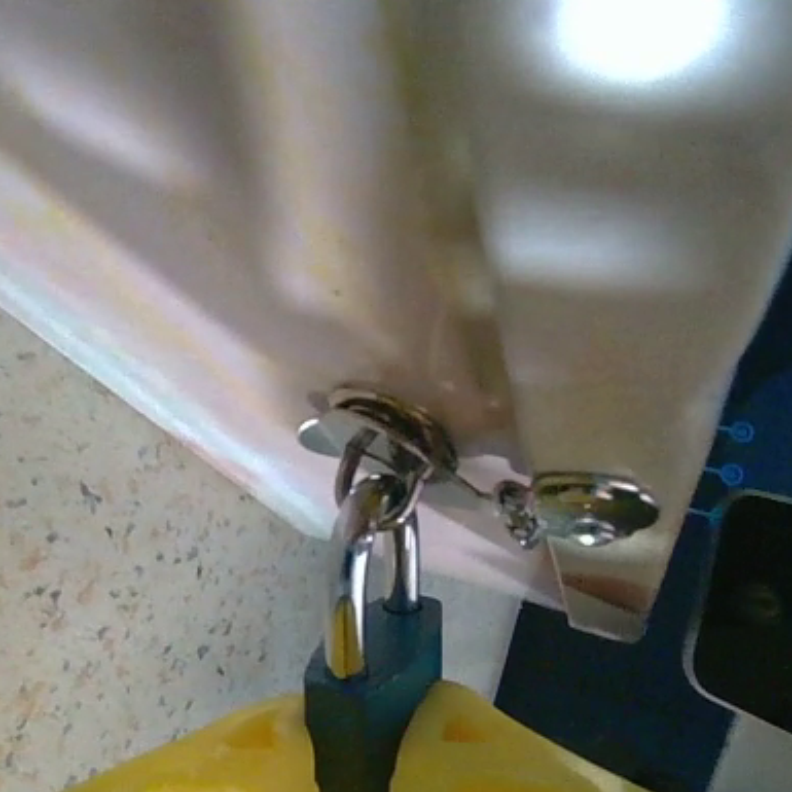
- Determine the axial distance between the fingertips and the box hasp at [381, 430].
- 1.4 cm
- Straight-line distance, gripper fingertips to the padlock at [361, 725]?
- 1.7 cm
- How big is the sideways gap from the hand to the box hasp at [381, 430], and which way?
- right by 0.3 cm
